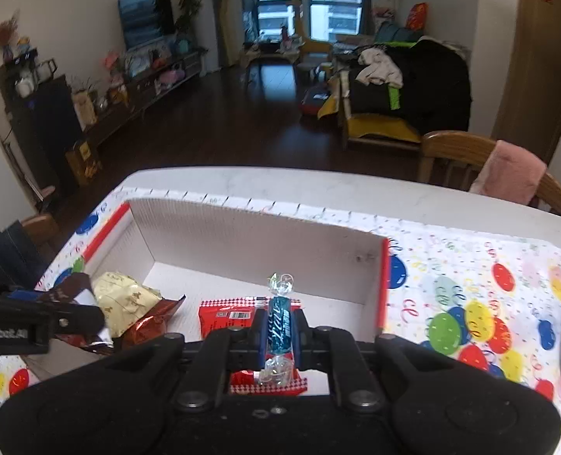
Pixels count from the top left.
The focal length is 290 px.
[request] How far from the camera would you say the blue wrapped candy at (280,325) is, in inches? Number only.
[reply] 4.9
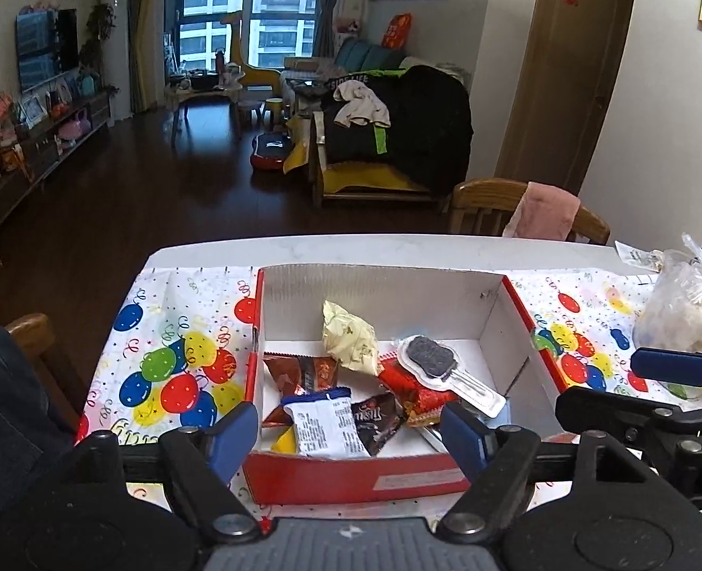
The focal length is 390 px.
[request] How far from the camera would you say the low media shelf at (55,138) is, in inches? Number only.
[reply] 94.0
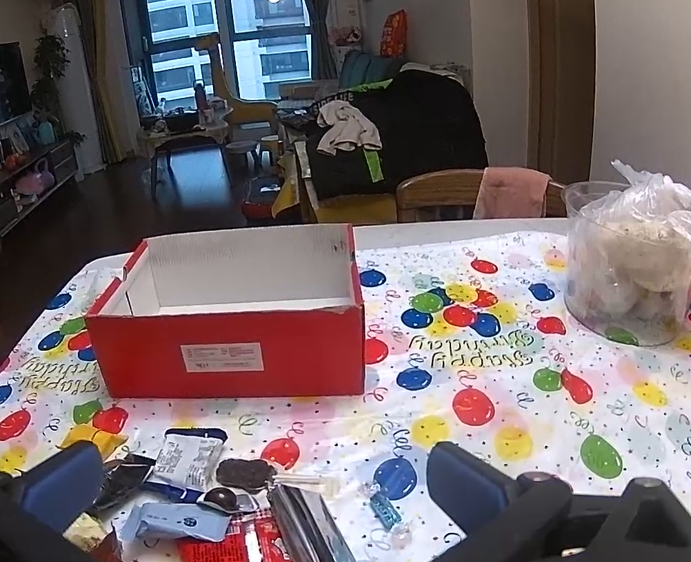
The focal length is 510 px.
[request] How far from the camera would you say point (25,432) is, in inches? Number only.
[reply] 18.3
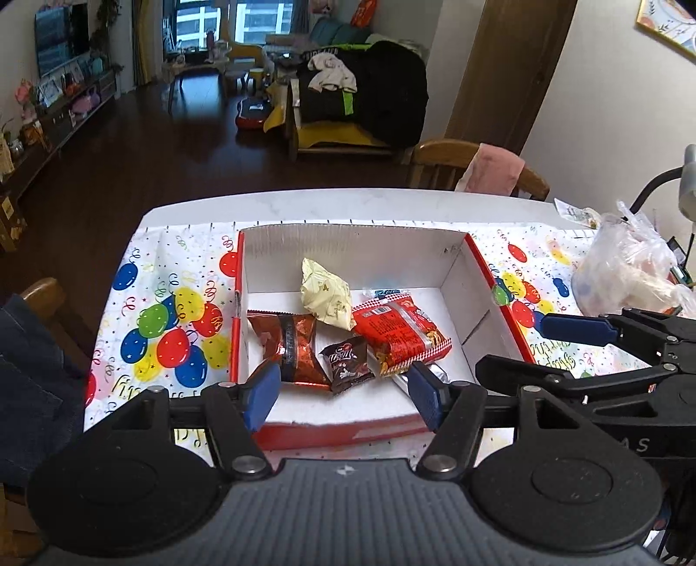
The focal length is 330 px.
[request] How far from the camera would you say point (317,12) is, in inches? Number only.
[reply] 124.1
